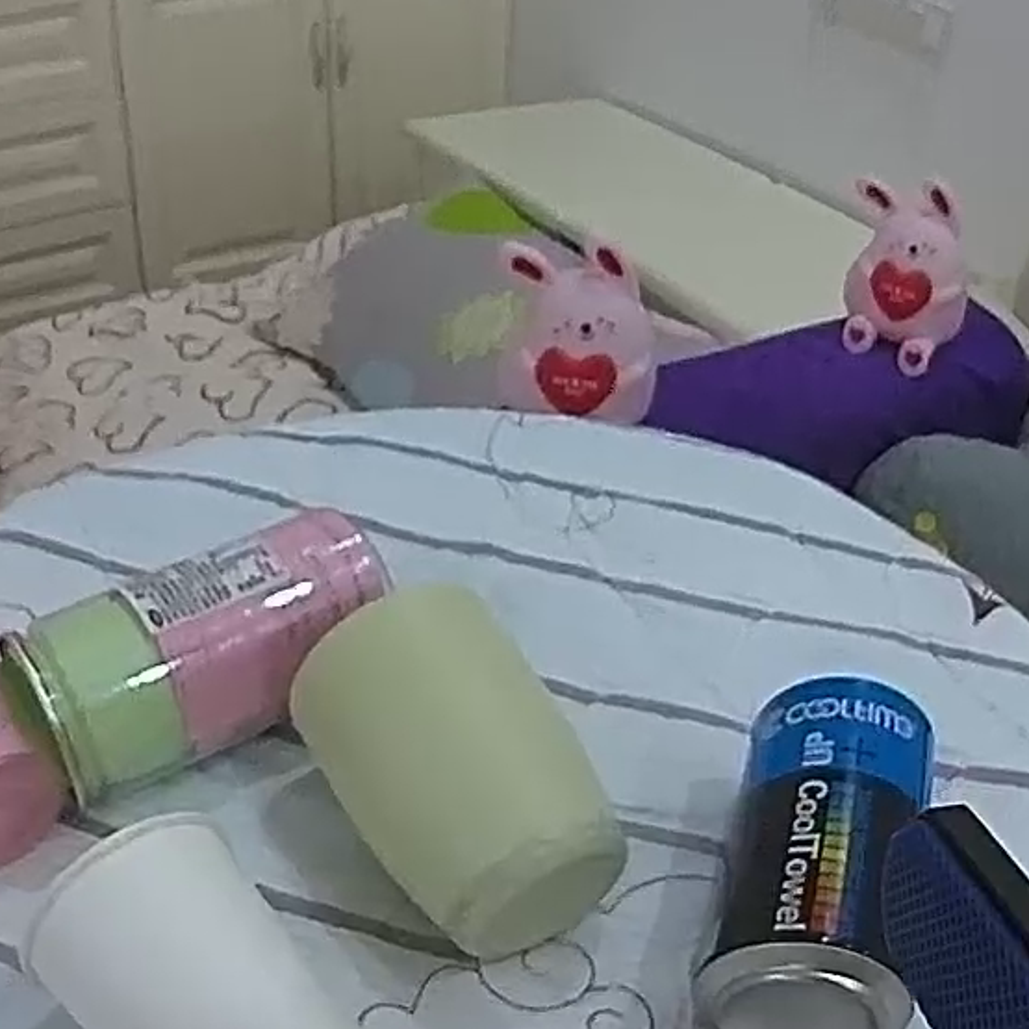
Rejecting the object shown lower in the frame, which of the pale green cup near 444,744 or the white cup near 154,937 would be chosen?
the pale green cup
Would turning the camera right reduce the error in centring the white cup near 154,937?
no
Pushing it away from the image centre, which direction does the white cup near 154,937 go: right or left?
left
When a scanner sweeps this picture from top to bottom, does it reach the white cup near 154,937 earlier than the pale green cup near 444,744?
no
